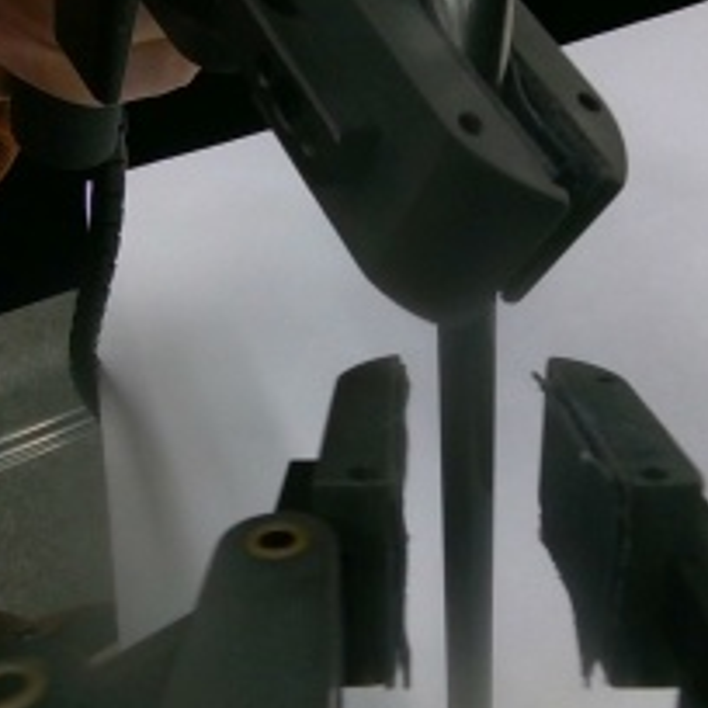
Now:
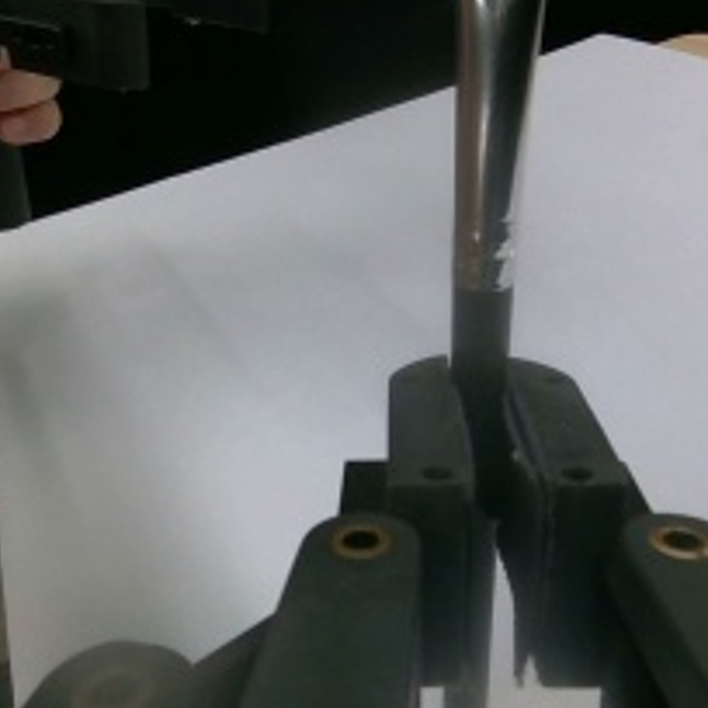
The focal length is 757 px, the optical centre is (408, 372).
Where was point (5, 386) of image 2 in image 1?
[116, 336]
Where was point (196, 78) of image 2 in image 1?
hidden
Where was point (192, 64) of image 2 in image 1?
hidden
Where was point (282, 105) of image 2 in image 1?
hidden
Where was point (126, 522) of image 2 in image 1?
[237, 491]
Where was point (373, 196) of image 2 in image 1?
hidden
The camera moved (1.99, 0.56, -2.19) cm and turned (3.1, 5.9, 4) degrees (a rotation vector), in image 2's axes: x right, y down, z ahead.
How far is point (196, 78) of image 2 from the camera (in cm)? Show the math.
Same point in image 1: hidden, so can't triangulate
Depth by eye ≈ 83.5 cm
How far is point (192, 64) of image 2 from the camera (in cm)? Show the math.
Same point in image 1: hidden, so can't triangulate
Depth by eye ≈ 82.5 cm
